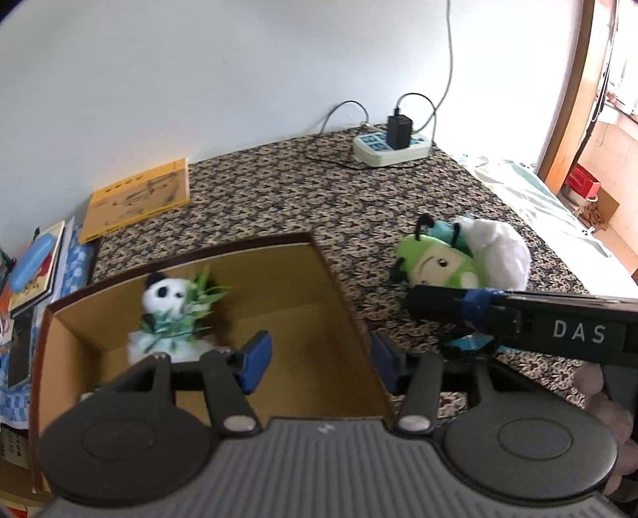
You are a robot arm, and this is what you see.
### Looking at this photo, what's the depth of the spot at column 145, row 217?
I'd estimate 0.486 m.

### Any idea how far the spot at column 249, row 314 is from the spot at column 369, row 154?
0.403 m or so.

### the spot at column 249, row 314 or the spot at column 264, row 144 nearer to camera
It looks like the spot at column 249, row 314 is nearer.

### Check whether the distance from the camera to the spot at column 369, row 154 is below 0.3 m. (yes/no)
no

### Measure the straight-line distance from the spot at column 237, row 416 to the spot at column 264, row 144.
About 0.708 m.

### How far is it from the spot at column 145, row 217 over to the spot at column 150, row 267?
I'd say 0.291 m.

### The spot at column 400, row 358 and the spot at column 150, row 267: which is further from the camera?
That's the spot at column 150, row 267.

